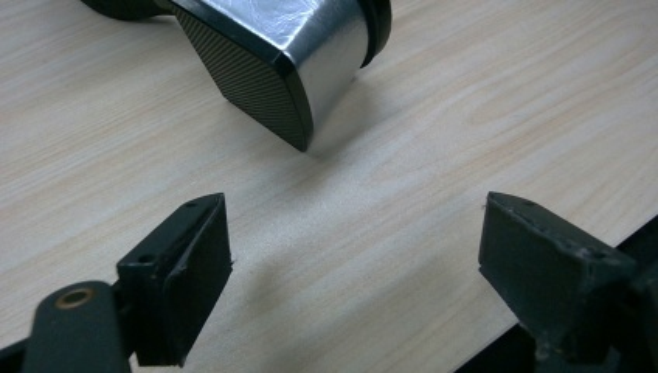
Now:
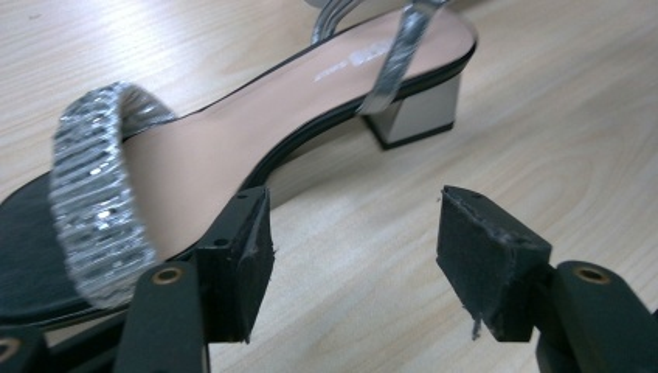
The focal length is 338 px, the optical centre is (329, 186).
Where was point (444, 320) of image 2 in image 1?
[507, 143]
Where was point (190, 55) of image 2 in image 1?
out of view
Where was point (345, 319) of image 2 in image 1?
[403, 144]
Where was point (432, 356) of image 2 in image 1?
[495, 173]
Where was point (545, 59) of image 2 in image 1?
out of view
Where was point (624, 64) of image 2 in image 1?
out of view
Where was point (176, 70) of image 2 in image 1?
out of view
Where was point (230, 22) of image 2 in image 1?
out of view
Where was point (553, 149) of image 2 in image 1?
out of view
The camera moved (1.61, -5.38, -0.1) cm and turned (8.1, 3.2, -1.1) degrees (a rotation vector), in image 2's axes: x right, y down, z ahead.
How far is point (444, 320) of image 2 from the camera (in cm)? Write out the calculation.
In image 1: (507, 143)
Lens distortion: small
Without the rotation = (507, 143) rotated by (-8.1, -3.2, 1.1) degrees = (483, 195)
Disparity in y = 195 - 320 = -125 px
Pixels from centre = 195 - 186 = 9 px
Depth = (focal length * move down - pixels from centre * move ahead) / disparity = (338 * (-5.38) - 9 * (-0.1)) / (-125) = (-1818.44 - (-0.9)) / (-125) = -1817.54 / (-125) = 14.5 cm
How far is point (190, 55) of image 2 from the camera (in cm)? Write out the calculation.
In image 1: out of view, so can't triangulate
Estimated depth ≈ 25.8 cm
